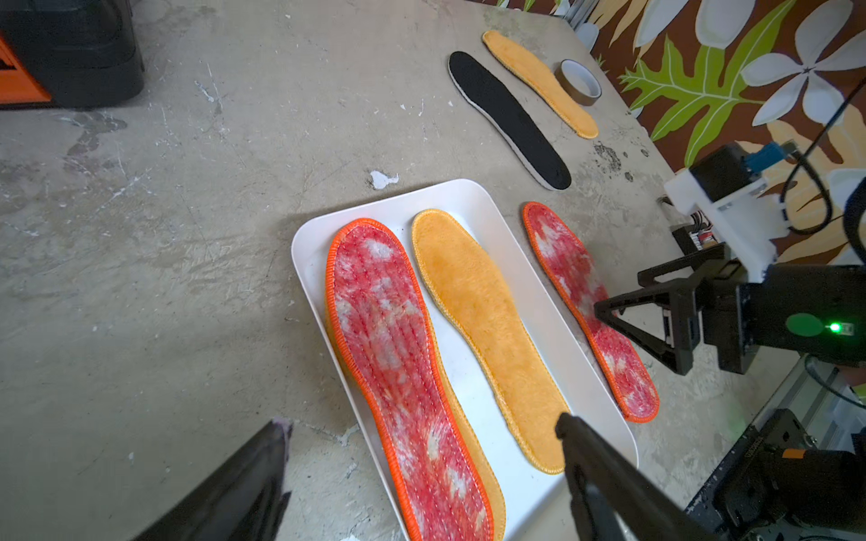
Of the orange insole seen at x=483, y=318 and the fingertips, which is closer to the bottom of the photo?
The fingertips are closer to the bottom edge than the orange insole seen at x=483, y=318.

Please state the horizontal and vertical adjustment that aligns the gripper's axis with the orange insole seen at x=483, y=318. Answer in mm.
To line the gripper up with the orange insole seen at x=483, y=318 in its own frame, it should move 47 millimeters right and 72 millimeters down.

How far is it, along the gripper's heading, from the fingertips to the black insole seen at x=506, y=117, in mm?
392 millimeters ahead.

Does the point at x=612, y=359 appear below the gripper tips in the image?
No.

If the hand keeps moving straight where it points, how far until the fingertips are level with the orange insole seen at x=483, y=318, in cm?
15.7 centimeters in the pointing direction.

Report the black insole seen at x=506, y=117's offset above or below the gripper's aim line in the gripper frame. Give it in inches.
The up/down move of the end effector in its own frame that lines it up with the black insole seen at x=506, y=117 is 2.7 inches up.

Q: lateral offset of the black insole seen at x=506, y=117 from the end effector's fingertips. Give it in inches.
Roughly 4.1 inches right for the black insole seen at x=506, y=117.

